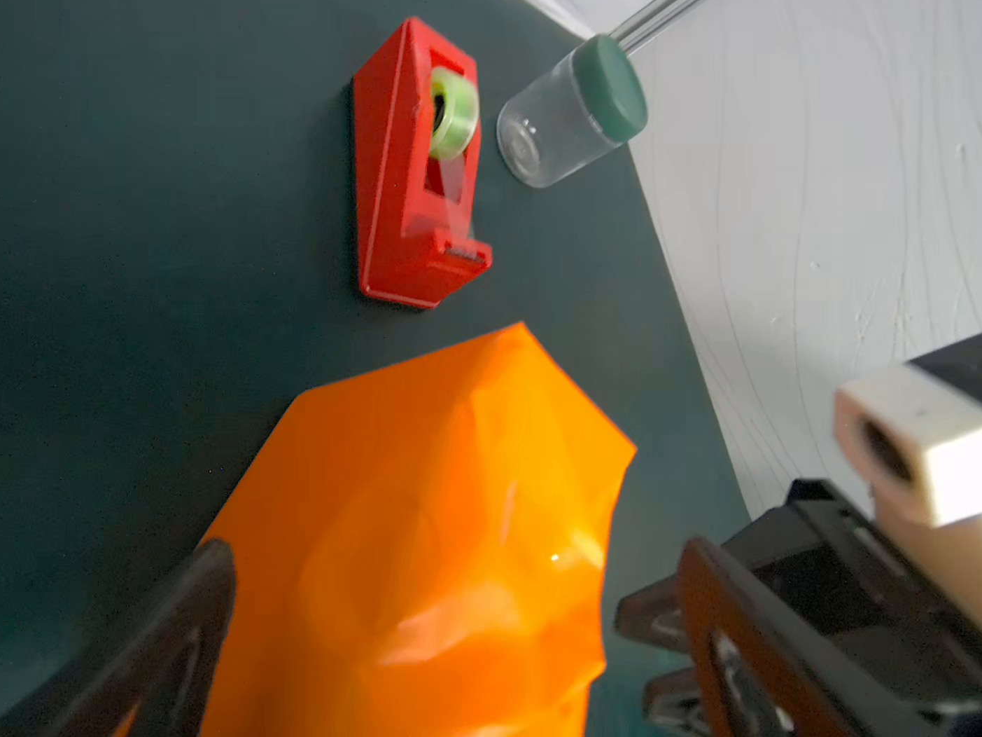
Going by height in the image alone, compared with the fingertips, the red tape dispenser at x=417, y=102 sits higher.
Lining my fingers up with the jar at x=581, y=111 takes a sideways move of 10.5 centimeters to the right.
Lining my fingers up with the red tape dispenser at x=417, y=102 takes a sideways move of 1.9 centimeters to the left.
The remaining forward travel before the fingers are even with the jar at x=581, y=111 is 33.7 centimeters.
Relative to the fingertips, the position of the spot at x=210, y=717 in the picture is lower.
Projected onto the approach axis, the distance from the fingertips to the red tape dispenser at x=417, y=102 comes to 22.6 centimeters.
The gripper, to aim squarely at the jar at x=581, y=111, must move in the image up.
